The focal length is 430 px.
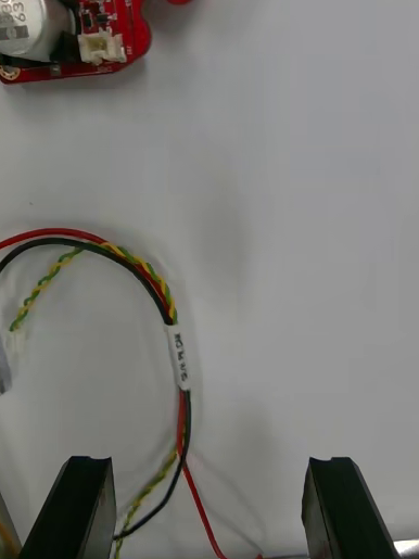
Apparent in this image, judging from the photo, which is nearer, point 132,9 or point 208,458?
point 132,9

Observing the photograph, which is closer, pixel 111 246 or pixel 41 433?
pixel 111 246

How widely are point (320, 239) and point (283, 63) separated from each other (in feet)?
0.166

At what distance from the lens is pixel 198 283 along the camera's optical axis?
0.133m

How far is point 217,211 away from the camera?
12.4 centimetres

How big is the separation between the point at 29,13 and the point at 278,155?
0.226 feet

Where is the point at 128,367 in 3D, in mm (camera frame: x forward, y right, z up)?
(143, -27, -29)

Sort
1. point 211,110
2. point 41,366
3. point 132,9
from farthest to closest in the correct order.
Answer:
point 41,366 → point 211,110 → point 132,9

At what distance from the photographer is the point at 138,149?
117mm

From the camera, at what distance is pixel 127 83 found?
11.0cm

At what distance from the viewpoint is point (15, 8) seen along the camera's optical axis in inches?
3.23

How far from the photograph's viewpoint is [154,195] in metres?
0.122

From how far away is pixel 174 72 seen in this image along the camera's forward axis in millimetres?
110

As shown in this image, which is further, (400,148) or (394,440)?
(394,440)

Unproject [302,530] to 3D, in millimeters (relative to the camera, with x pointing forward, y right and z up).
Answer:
(177, 38, -102)

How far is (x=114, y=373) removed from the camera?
14.4 cm

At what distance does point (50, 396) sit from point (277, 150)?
0.109m

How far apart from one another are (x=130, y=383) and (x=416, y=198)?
0.354 ft

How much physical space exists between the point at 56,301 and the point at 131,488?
8.1 cm

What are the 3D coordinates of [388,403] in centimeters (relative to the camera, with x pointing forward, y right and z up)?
(15.4, 6.4, -4.4)

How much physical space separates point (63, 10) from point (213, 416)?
0.128 meters

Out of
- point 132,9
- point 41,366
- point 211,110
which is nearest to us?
point 132,9

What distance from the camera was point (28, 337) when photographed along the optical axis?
0.137 metres
